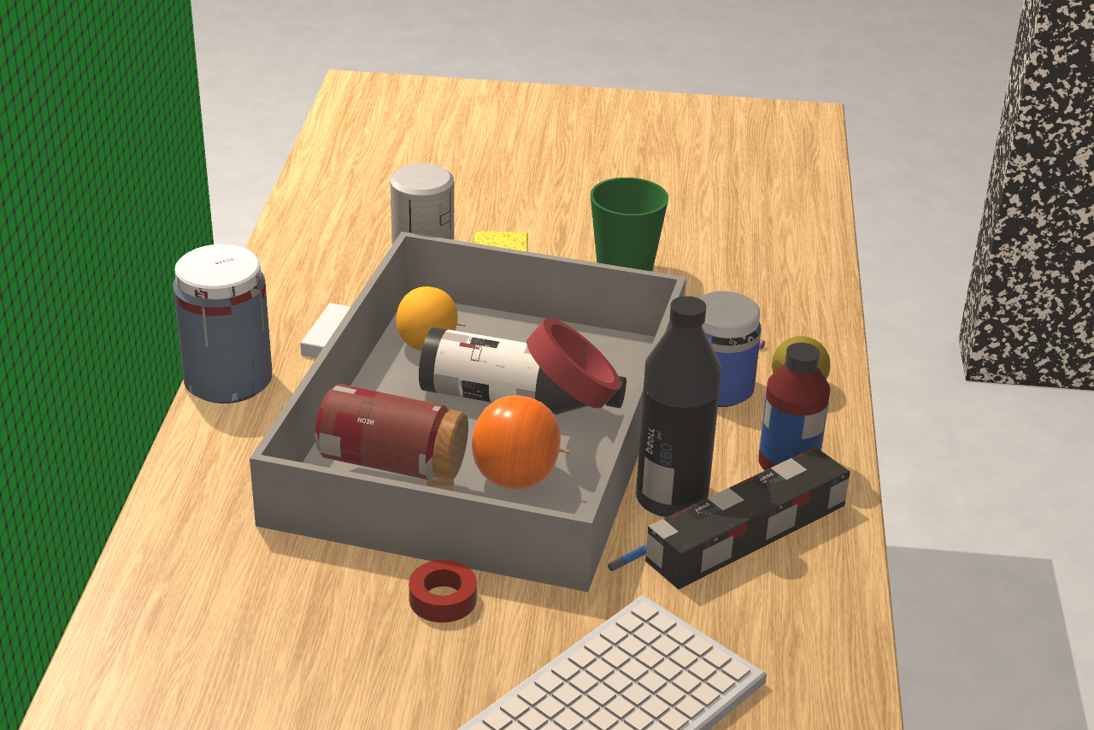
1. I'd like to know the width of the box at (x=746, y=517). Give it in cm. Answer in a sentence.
To grasp the box at (x=746, y=517), the gripper must open about 6cm.
